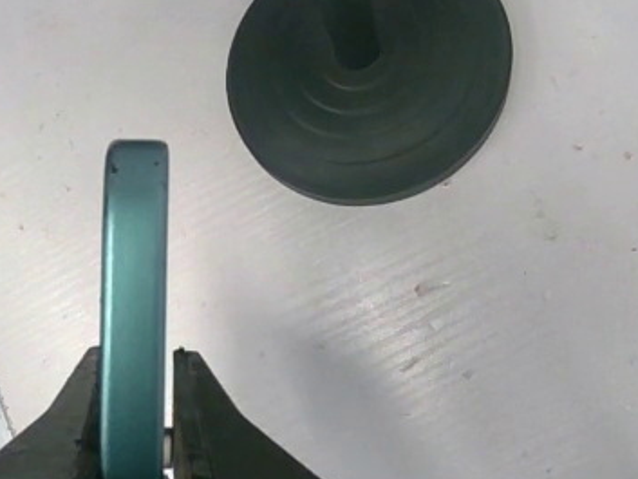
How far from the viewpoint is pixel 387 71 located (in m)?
0.320

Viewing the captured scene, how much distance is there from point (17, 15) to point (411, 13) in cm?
19.2

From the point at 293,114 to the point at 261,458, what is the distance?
245mm

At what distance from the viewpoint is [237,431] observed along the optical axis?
10.0cm

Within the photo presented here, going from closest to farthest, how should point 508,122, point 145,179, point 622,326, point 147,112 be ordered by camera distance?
point 145,179
point 622,326
point 508,122
point 147,112

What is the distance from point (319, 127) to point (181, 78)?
0.241 ft

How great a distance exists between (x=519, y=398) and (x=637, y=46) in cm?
13.9

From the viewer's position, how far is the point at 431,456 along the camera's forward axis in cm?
30.5

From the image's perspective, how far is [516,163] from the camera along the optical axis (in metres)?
0.322

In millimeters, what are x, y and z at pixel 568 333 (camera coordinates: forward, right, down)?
(307, 88, 35)

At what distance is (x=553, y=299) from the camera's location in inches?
12.21

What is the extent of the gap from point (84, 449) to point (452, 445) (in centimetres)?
23.4

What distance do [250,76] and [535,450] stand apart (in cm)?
18.2

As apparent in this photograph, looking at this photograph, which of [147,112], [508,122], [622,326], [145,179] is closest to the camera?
[145,179]

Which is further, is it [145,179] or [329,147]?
[329,147]

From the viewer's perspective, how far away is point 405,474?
0.999 ft

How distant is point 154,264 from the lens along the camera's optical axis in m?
0.087

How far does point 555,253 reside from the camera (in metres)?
0.313

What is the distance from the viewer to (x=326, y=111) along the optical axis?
0.321 m

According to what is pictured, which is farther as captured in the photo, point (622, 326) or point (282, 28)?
point (282, 28)

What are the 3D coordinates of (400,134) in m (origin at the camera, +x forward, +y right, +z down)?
(0.318, 0.030, -0.040)

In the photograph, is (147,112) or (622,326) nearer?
(622,326)

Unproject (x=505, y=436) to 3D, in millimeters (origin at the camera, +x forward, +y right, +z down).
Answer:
(303, 66, 73)
